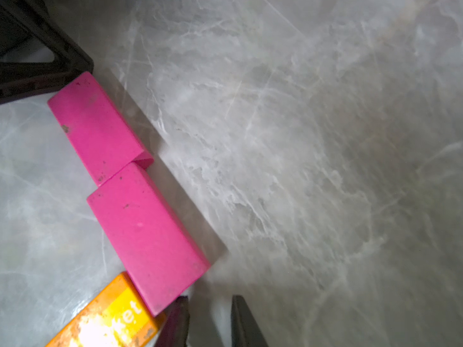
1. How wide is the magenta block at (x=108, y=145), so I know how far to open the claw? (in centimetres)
2.8 cm
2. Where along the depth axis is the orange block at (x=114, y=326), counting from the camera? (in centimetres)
8.9 cm
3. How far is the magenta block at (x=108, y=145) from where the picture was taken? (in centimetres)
10.8 cm
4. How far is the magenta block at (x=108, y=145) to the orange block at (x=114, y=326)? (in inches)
3.0 in
